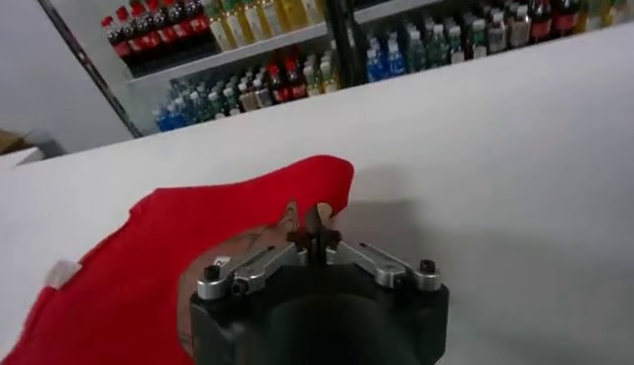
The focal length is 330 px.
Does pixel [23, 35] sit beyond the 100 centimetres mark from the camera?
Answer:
yes
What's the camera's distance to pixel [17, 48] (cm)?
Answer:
184.0
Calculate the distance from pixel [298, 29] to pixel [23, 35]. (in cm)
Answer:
170.8
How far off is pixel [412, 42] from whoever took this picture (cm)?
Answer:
115.8
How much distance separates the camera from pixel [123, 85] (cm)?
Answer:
130.8
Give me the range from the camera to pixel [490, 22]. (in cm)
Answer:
111.3
